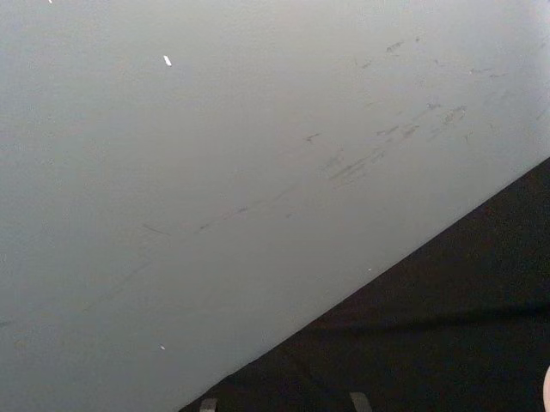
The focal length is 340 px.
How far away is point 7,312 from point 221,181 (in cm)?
26.1

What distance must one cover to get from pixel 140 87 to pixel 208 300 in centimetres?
25.6

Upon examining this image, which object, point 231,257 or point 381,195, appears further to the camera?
point 381,195

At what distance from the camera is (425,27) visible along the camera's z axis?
1.444 ft

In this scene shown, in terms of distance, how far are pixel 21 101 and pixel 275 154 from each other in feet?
0.855

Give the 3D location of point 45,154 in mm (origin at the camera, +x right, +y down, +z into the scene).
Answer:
(-230, -46, 334)

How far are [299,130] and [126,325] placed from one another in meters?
0.307

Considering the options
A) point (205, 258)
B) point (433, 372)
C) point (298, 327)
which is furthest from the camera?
point (298, 327)

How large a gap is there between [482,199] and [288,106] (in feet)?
1.211

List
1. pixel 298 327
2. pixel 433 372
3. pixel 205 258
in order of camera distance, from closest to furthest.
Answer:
pixel 433 372 < pixel 205 258 < pixel 298 327

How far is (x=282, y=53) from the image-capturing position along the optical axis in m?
0.386

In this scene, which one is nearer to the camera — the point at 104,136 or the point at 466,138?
the point at 104,136

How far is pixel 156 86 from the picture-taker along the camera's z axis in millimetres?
350

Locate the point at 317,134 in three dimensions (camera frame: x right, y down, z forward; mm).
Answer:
(51, -83, 420)

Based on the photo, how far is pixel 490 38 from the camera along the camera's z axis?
1.566 feet

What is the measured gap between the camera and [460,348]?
331mm

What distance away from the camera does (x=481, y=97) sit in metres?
0.494

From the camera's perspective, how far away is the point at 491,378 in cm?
29.0

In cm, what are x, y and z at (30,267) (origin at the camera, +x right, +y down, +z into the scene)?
(-25.6, 6.9, 34.9)

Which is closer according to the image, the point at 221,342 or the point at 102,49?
the point at 102,49

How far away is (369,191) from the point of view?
46.1 centimetres

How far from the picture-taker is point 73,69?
32.7 cm

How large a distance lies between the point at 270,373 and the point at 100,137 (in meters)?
0.333
